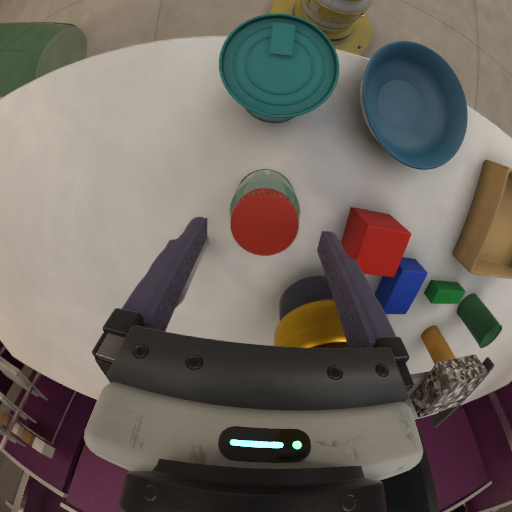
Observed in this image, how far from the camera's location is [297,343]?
0.220 m

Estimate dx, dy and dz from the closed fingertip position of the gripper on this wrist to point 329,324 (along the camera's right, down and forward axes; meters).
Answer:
(0.066, 0.082, 0.049)

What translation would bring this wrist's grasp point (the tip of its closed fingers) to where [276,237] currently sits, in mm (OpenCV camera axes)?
(12, 0, 33)

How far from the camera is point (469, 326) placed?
0.315 metres

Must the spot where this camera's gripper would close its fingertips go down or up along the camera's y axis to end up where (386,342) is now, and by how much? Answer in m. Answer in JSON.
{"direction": "down", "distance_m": 0.048}

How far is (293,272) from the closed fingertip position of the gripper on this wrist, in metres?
0.169

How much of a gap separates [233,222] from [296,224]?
52 mm

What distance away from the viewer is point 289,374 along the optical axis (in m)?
0.054

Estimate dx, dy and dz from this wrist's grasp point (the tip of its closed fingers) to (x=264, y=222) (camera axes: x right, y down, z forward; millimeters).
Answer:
(1, -12, 26)

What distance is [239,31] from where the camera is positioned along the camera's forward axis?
3.88 inches

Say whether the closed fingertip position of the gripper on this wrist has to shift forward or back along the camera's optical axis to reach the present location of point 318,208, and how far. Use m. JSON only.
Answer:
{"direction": "forward", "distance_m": 0.110}

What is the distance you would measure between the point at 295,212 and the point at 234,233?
54 millimetres

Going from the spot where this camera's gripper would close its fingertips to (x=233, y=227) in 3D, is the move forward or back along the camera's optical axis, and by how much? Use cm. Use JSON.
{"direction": "forward", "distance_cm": 2.9}

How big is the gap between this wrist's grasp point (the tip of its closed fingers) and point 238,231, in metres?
0.038

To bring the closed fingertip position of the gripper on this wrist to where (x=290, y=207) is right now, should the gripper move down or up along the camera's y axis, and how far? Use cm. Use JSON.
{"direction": "up", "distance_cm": 2.3}

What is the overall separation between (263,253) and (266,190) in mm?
56

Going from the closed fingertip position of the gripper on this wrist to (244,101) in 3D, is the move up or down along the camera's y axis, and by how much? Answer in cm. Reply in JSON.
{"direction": "up", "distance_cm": 8.0}

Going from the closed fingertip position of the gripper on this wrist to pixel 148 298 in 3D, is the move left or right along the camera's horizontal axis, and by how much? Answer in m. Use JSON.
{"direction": "left", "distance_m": 0.048}

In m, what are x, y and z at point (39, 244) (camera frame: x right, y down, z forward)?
(-0.419, -0.022, 0.321)

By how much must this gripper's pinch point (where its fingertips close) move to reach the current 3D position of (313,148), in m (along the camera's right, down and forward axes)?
(0.059, -0.105, 0.073)
